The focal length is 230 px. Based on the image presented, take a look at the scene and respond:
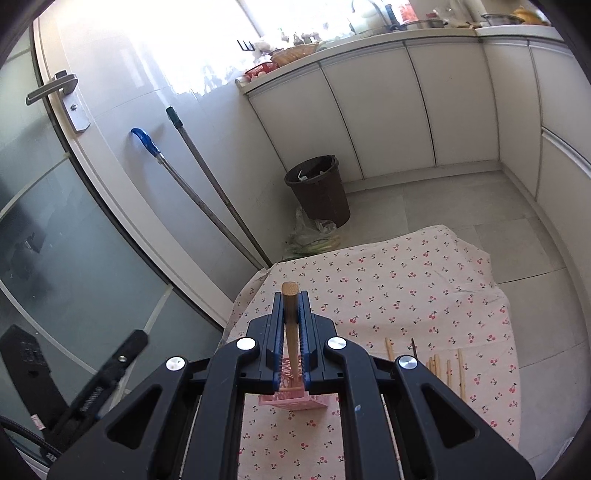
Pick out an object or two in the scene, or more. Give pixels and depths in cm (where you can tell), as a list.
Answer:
- wooden chopstick (290, 332): 12.2 cm
- brown bin (319, 190): 94.4 cm
- dark thin stick (413, 346): 32.1 cm
- basket (291, 398)

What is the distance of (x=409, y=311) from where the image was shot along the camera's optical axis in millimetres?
369

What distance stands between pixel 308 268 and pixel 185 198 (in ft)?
1.379

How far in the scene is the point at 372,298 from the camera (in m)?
0.428

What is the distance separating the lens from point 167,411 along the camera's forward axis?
0.044 meters

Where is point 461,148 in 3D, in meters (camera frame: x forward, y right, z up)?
(0.827, 0.853, 0.478)

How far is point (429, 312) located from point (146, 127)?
0.836 meters

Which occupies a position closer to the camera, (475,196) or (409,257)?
(409,257)

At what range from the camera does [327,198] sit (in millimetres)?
976

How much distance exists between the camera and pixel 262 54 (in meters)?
1.132

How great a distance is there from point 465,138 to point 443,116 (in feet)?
0.539

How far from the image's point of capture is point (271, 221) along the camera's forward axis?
1052 millimetres

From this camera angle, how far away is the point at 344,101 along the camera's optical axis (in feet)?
2.869

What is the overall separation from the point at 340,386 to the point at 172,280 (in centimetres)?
46.9

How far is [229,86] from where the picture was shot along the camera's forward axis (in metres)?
0.863

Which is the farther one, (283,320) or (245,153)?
(245,153)

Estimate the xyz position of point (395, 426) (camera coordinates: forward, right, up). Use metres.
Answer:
(0.052, 0.035, -0.061)
